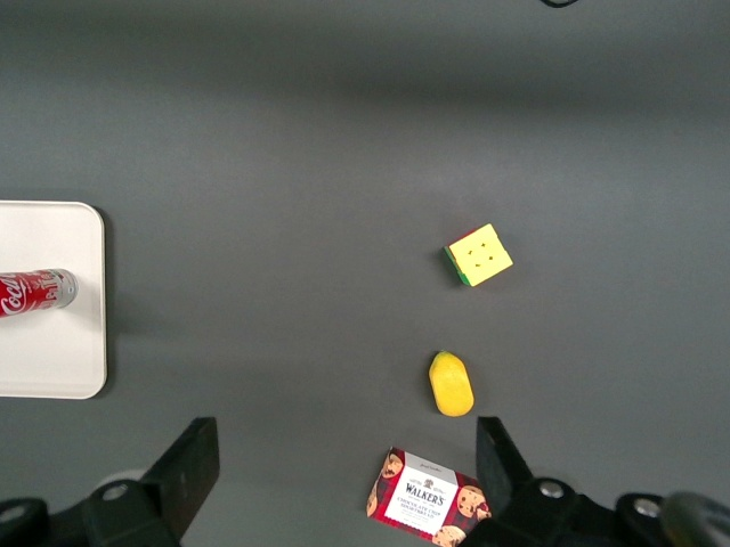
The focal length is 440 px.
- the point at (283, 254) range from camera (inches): 23.0
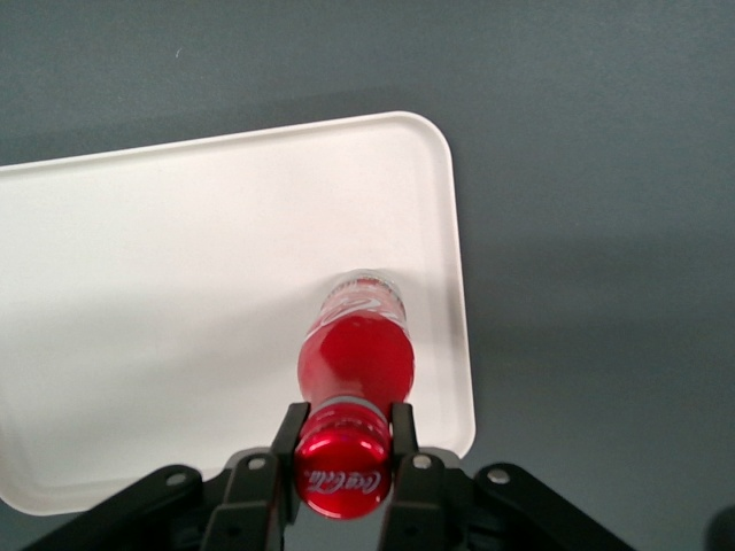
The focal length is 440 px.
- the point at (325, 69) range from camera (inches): 11.3
